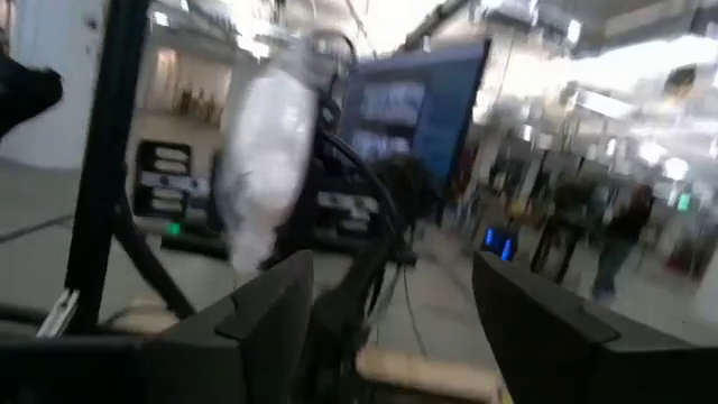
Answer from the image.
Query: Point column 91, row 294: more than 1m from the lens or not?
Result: No
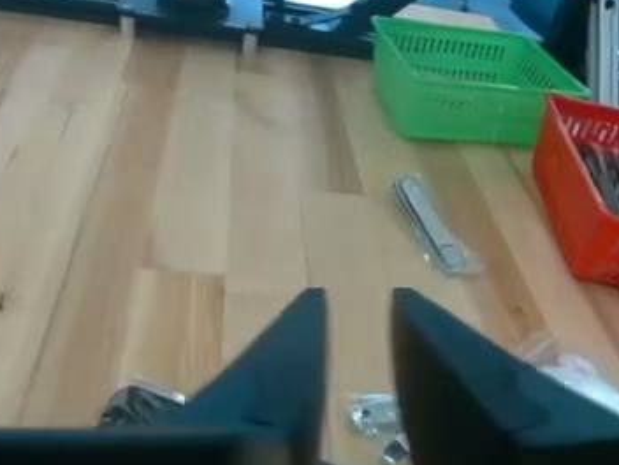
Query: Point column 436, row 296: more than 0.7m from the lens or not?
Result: No
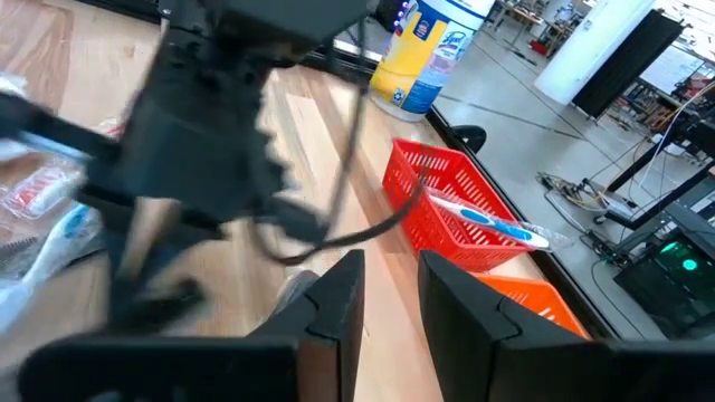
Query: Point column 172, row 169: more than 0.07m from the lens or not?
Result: Yes
